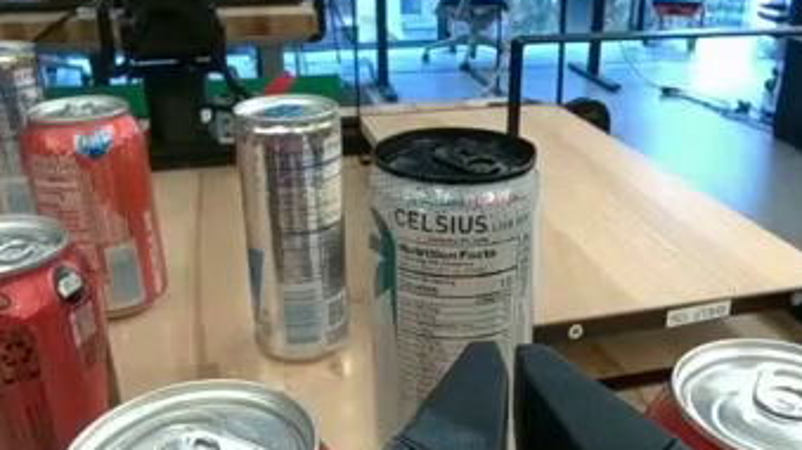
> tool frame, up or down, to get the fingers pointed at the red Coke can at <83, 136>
Down
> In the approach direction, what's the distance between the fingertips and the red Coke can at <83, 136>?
312 millimeters
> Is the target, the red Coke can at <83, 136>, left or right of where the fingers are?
Left
